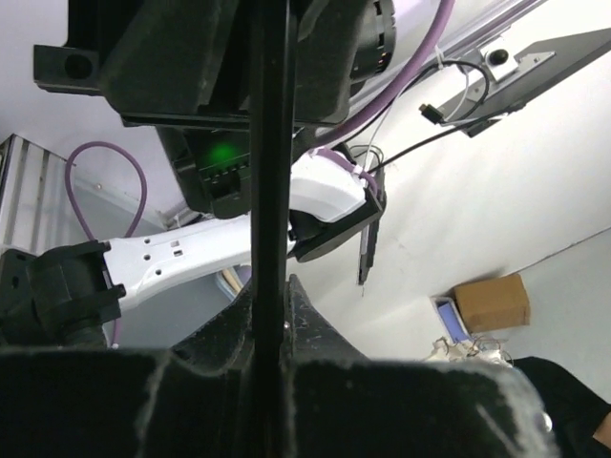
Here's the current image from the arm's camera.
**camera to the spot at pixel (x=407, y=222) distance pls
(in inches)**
around 58.5 in

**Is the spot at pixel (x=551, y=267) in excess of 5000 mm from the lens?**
no

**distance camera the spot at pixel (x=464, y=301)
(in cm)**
around 224.5 cm

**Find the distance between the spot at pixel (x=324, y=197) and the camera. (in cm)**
around 39.0 cm

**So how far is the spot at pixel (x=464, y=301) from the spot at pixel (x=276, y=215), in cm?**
around 237.0 cm

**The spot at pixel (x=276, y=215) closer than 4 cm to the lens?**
no

